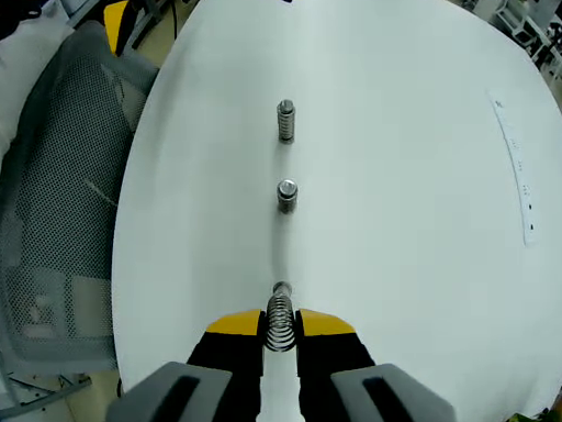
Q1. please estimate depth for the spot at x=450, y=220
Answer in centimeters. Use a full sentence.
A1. The spot at x=450, y=220 has a depth from the camera of 21.8 cm.

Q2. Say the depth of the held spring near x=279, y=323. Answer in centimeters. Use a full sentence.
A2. Looking through the camera, the held spring near x=279, y=323 is about 10.8 cm away.

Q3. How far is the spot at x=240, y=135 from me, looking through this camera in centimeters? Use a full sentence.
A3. The spot at x=240, y=135 appears at a camera distance of 24.5 cm.

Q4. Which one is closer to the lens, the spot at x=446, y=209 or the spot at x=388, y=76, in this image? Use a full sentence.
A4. Looking at the spot at x=446, y=209 and the spot at x=388, y=76, what sits nearer the lens is the spot at x=446, y=209.

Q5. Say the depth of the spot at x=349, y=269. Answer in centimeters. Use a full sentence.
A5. The spot at x=349, y=269 has a depth from the camera of 21.2 cm.

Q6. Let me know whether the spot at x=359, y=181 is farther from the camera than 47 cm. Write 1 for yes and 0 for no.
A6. 0

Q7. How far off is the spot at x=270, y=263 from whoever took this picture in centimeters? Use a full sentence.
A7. The spot at x=270, y=263 appears at a camera distance of 21.6 cm.

